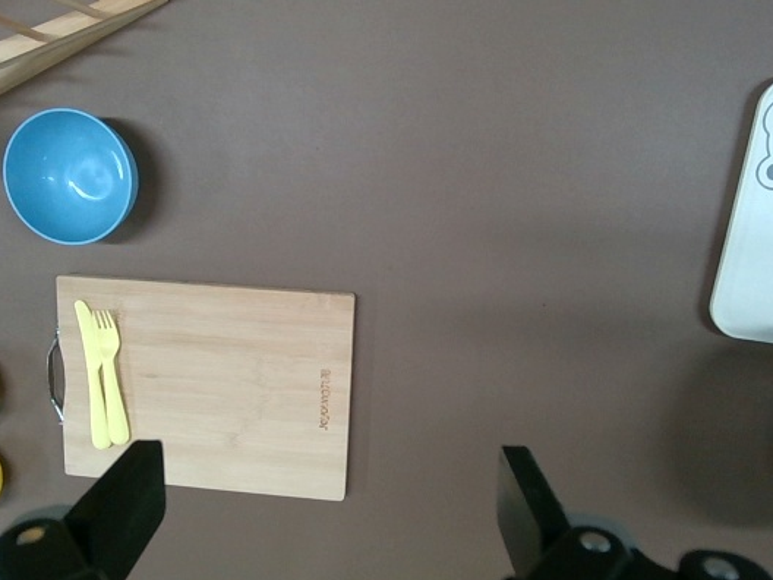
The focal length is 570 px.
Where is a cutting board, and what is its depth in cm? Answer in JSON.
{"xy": [234, 374], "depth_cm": 62.5}
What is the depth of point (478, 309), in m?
0.608
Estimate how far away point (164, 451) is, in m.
0.648
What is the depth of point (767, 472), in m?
0.614
